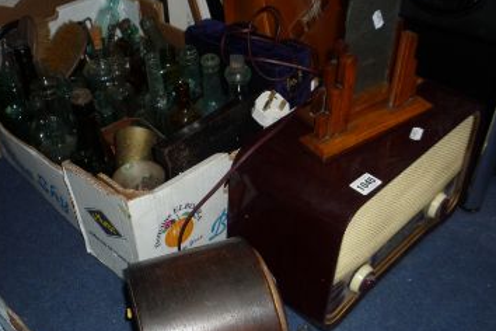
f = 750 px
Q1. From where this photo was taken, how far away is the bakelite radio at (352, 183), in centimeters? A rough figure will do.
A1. roughly 100 centimeters

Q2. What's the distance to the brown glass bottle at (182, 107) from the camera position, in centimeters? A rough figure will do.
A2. roughly 123 centimeters

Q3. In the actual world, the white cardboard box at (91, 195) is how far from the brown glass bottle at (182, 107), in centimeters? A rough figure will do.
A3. roughly 22 centimeters

